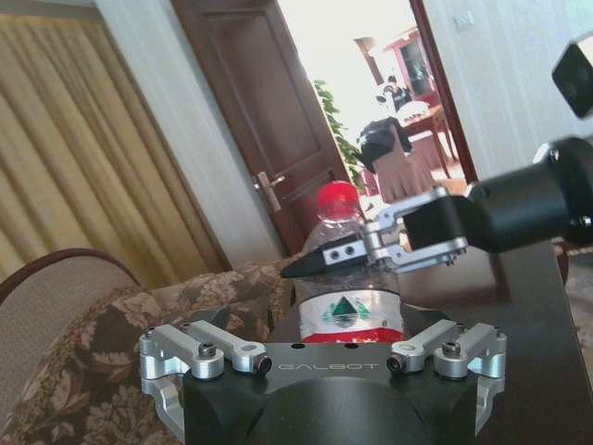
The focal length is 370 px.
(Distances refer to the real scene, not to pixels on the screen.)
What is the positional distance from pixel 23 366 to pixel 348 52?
18.723ft

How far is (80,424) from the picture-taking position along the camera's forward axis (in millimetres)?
1108

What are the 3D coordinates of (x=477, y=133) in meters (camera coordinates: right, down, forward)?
(1.002, -0.525, 2.023)

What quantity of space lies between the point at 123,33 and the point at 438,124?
2.965 metres

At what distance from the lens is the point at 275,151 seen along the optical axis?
212.3cm

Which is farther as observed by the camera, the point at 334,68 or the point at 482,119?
the point at 334,68

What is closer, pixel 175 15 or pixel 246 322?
pixel 246 322

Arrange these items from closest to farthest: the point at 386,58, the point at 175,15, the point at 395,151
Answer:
the point at 175,15 → the point at 395,151 → the point at 386,58

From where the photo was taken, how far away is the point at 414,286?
2.068 feet

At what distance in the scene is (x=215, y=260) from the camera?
2812 mm

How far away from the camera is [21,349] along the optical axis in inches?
49.03

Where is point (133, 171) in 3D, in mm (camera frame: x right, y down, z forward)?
(-1114, -381, 2465)

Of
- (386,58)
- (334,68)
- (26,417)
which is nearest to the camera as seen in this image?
(26,417)

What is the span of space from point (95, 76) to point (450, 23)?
2178 millimetres

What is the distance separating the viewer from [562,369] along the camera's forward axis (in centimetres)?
37.0

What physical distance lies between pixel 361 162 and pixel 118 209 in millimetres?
2360

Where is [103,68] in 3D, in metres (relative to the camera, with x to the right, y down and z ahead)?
(-1.301, -1.062, 2.416)

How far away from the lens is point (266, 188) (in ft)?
6.622

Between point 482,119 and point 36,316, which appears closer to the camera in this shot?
point 36,316

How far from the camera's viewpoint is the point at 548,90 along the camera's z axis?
1.814m

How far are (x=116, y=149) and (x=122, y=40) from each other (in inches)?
26.72

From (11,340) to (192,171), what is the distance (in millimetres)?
1265

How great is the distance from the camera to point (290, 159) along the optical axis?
2193 millimetres
